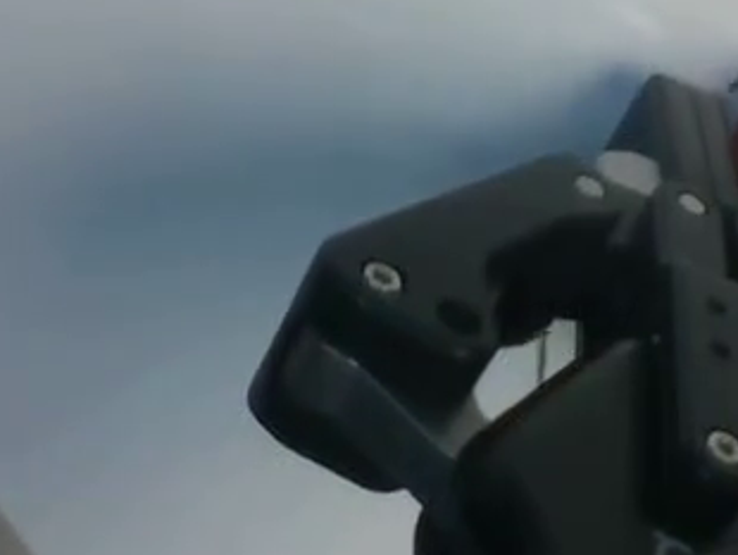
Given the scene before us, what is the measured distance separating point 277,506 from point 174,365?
4.5 centimetres

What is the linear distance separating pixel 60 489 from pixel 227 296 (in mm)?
61

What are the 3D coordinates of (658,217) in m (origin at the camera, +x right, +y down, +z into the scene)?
(0.039, -0.008, 0.193)

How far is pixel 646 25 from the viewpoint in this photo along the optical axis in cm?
26.7

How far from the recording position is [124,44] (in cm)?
26.2

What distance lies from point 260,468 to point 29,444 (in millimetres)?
48

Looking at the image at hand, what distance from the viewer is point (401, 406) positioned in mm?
160

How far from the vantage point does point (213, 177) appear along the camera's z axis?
27.8cm

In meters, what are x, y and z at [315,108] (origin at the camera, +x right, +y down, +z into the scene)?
(-0.010, -0.031, 0.272)

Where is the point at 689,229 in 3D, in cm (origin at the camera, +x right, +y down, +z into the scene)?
(4.3, -0.7, 19.3)

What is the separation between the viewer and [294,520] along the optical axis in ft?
1.077

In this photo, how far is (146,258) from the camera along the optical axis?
11.27 inches

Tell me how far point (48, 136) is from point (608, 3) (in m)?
0.104

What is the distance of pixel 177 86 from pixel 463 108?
0.172ft

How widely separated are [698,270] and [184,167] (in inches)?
4.91

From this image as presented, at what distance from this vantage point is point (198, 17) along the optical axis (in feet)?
0.854

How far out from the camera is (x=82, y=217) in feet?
0.919

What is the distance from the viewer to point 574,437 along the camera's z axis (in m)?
0.146
